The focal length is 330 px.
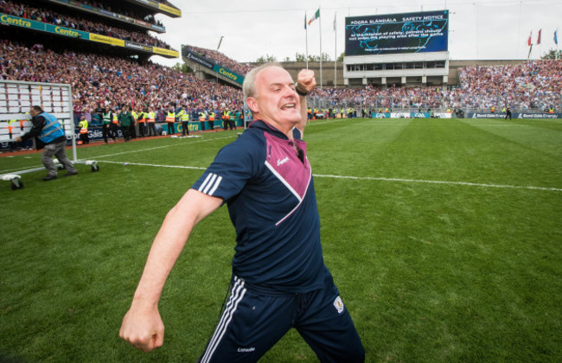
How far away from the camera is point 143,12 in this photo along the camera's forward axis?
4381cm

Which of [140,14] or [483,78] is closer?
[140,14]

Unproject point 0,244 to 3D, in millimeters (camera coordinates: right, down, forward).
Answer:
(-4179, 934, 4934)

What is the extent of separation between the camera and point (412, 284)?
3670mm

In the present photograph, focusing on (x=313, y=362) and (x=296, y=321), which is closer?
(x=296, y=321)

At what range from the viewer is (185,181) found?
881cm

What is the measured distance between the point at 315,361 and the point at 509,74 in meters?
69.1

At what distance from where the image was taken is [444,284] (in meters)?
3.66

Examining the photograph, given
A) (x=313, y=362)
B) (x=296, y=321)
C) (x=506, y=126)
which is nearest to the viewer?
(x=296, y=321)

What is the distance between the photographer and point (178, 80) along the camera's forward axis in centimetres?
4016

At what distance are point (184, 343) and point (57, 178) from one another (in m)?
8.82

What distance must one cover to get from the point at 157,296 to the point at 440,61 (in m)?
72.4

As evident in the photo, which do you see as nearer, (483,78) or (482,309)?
(482,309)

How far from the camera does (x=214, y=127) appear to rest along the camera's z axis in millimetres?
30938

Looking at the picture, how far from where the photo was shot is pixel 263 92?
1.90 meters

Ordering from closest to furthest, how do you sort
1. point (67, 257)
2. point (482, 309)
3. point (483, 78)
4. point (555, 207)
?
point (482, 309) < point (67, 257) < point (555, 207) < point (483, 78)

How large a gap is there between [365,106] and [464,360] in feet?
178

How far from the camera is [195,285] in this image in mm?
3752

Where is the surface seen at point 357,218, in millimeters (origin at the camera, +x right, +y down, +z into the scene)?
(1327, 637, 5746)

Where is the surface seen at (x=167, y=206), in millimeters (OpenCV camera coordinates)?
(-2302, 499, 6707)

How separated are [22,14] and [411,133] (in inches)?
1301

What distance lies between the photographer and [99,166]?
1139cm

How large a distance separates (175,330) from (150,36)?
4810cm
